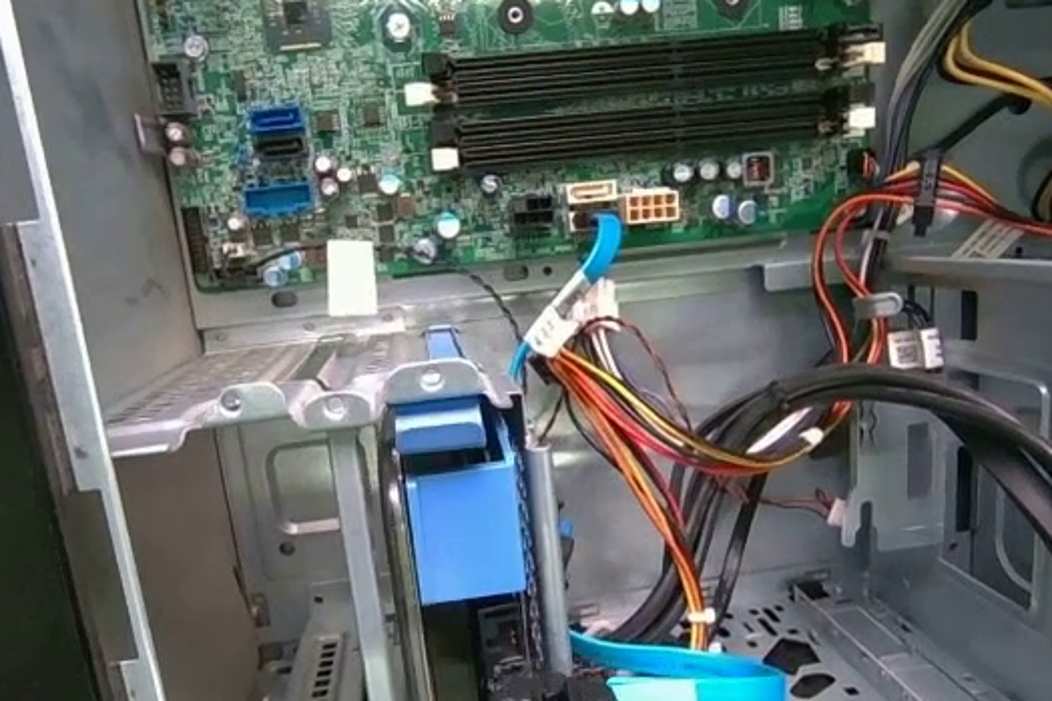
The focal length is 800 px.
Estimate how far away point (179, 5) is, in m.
0.258
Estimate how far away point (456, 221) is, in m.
0.277
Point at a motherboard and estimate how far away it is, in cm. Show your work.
Location: (434, 91)
Edges: (159, 106), (868, 106)
Size in pixels = 868 − 159 = 709 px
True size ≈ 23.8 cm
Distance = focal length × true size / size in pixels = 800 × 23.8 / 709 = 26.9 cm
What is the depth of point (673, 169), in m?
0.278
